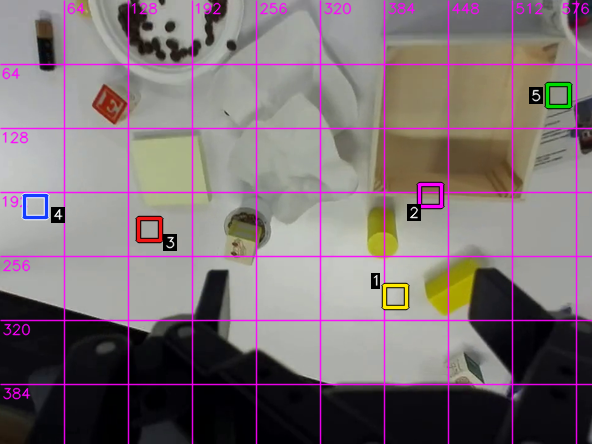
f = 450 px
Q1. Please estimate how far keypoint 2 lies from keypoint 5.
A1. 14.2cm

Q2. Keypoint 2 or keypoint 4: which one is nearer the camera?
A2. keypoint 2

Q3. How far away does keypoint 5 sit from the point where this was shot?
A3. 41.4cm

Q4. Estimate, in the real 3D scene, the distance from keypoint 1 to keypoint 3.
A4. 30.0cm

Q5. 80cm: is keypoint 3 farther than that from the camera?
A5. no

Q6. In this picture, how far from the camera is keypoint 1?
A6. 52.9cm

